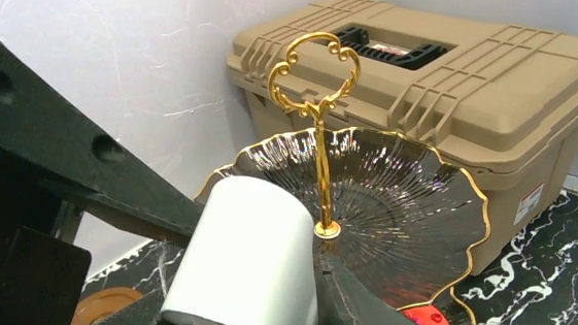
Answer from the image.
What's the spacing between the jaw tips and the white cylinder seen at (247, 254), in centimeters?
Something like 5.0 centimeters.
